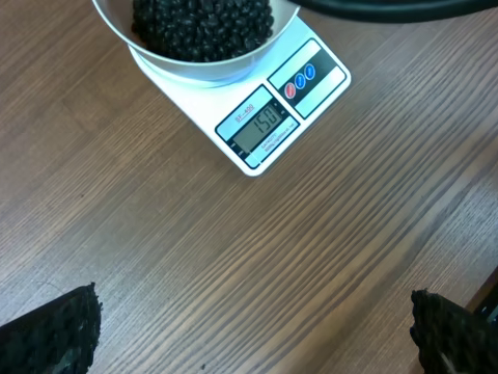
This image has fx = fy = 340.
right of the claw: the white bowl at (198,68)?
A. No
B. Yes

A.

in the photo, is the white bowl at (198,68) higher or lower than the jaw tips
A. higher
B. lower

A.

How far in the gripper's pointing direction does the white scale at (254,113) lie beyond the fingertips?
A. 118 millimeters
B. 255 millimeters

B.

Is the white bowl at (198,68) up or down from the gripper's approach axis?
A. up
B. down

A.

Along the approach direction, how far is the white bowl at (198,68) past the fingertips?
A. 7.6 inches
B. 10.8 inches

A.

